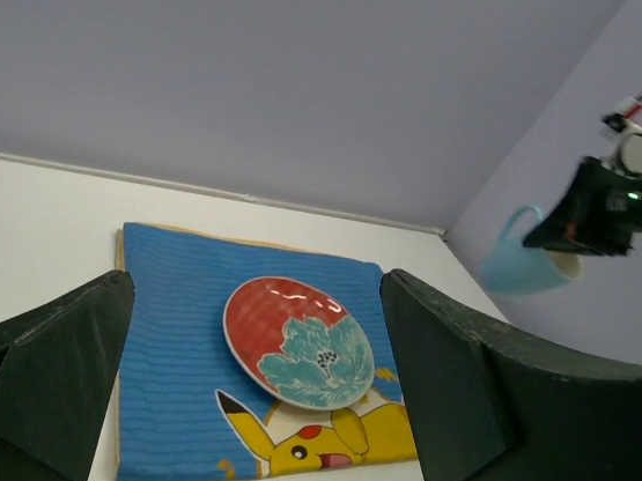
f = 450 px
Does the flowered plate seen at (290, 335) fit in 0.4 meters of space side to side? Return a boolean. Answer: True
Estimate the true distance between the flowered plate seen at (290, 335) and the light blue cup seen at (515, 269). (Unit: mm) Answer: About 300 millimeters apart.
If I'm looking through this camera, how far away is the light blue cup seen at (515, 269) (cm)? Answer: 56.7 centimeters or so.
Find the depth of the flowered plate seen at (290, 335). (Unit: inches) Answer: About 24.1 inches from the camera.
